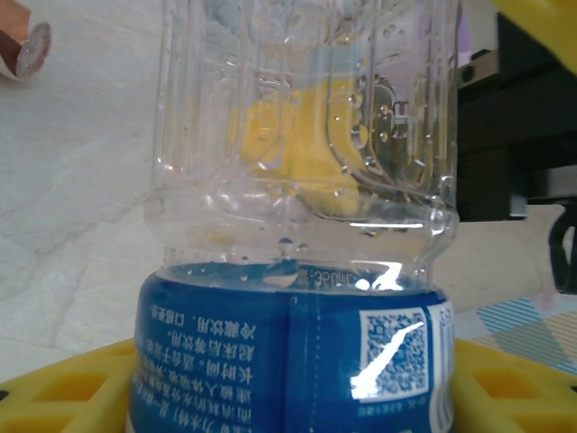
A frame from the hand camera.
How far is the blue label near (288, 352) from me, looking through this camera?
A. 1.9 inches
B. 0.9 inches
A. 1.9 inches
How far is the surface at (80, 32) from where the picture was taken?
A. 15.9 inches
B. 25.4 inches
A. 15.9 inches
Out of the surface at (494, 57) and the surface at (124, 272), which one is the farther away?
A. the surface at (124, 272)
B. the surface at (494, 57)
A. the surface at (124, 272)
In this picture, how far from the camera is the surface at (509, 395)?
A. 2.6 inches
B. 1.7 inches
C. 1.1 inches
A. 2.6 inches
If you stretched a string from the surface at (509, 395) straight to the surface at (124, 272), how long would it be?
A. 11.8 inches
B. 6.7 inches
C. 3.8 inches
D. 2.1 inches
A. 11.8 inches
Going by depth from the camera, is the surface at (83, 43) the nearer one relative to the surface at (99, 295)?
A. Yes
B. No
B. No
